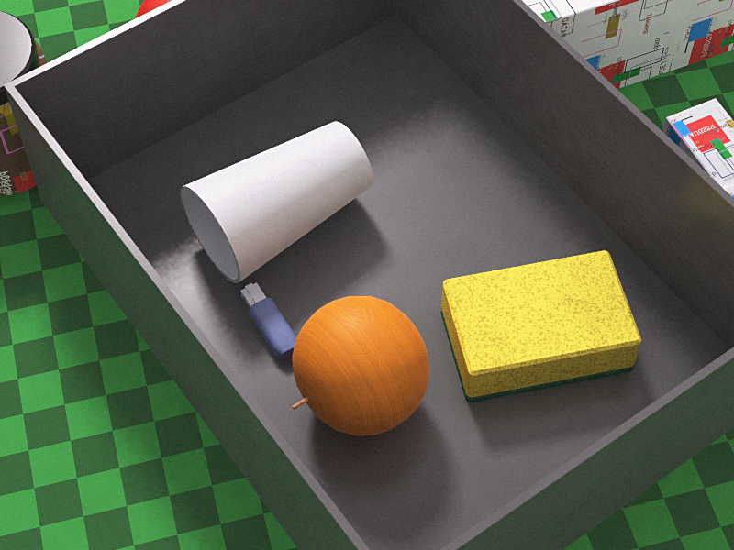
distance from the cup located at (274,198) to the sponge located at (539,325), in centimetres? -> 18.2
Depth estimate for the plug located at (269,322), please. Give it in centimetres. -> 90.9
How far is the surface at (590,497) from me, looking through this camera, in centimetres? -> 79.6
